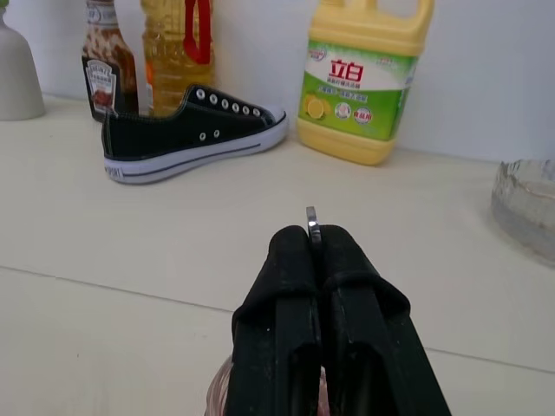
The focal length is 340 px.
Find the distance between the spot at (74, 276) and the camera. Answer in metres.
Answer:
Approx. 0.242 metres
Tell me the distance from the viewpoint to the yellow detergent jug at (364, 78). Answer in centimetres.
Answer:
Approx. 41.1 centimetres
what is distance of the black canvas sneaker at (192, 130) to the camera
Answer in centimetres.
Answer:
Approx. 38.7 centimetres
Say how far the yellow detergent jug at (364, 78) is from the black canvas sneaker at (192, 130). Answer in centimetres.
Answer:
Approx. 21.5 centimetres
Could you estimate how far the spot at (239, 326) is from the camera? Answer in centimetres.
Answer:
Approx. 6.4 centimetres
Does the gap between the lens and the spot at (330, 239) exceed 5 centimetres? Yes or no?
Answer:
Yes
